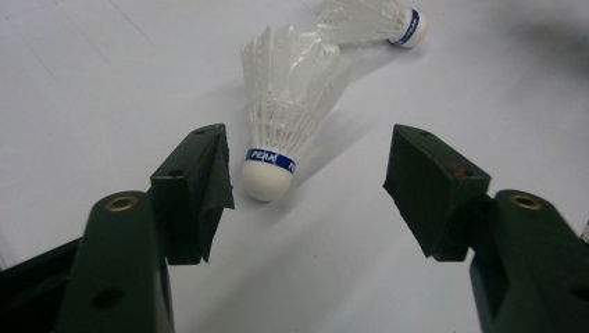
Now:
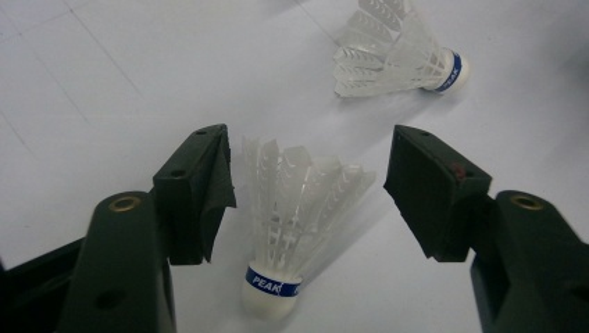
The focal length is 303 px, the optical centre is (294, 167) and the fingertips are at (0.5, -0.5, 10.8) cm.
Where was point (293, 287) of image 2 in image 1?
[288, 161]
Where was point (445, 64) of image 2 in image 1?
[405, 16]
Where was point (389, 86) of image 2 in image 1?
[361, 37]
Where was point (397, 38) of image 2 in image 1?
out of view
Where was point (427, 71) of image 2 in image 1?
[391, 24]
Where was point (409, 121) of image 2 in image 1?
[382, 69]
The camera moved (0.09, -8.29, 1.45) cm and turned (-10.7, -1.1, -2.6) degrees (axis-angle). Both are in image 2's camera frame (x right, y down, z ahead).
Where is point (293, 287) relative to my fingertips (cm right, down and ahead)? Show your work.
Same point in image 1: (288, 161)
Lens distortion: small
Corrected for the turn = (288, 161) rotated by (10.7, 1.1, 2.6) degrees = (295, 103)
Shift in y = 103 - 287 = -184 px
Pixels from centre = 103 - 167 = -64 px
Depth = (focal length * move down - pixels from centre * move ahead) / shift = (303 * (-8.29) - (-64) * 1.45) / (-184) = (-2511.87 - (-92.8)) / (-184) = -2419.07 / (-184) = 13.1 cm
Right of the camera = (x - centre x) * depth / focal length = (293 - 294) * 13.1 / 303 = 0.0 cm
Down from the camera = (y - centre y) * depth / focal length = (287 - 167) * 13.1 / 303 = 5.2 cm
Offset = (right, down, depth) - fingertips = (0.0, 5.2, 13.1) - (0.5, -0.5, 10.8) = (-0.5, 5.7, 2.3) cm
Would closing now pinch that exact spot? no
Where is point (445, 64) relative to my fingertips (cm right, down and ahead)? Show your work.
Same point in image 1: (405, 16)
Lens distortion: small
Corrected for the turn = (405, 16) rotated by (10.7, 1.1, 2.6) degrees = (435, -58)
Shift in y = -58 - 64 = -122 px
Pixels from centre = -58 - 167 = -225 px
Depth = (focal length * move down - pixels from centre * move ahead) / shift = (303 * (-8.29) - (-225) * 1.45) / (-122) = (-2511.87 - (-326.25)) / (-122) = -2185.62 / (-122) = 17.9 cm
Right of the camera = (x - centre x) * depth / focal length = (445 - 294) * 17.9 / 303 = 8.9 cm
Down from the camera = (y - centre y) * depth / focal length = (64 - 167) * 17.9 / 303 = -6.1 cm
Offset = (right, down, depth) - fingertips = (8.9, -6.1, 17.9) - (0.5, -0.5, 10.8) = (8.4, -5.6, 7.1) cm
Would closing now pinch that exact spot? no
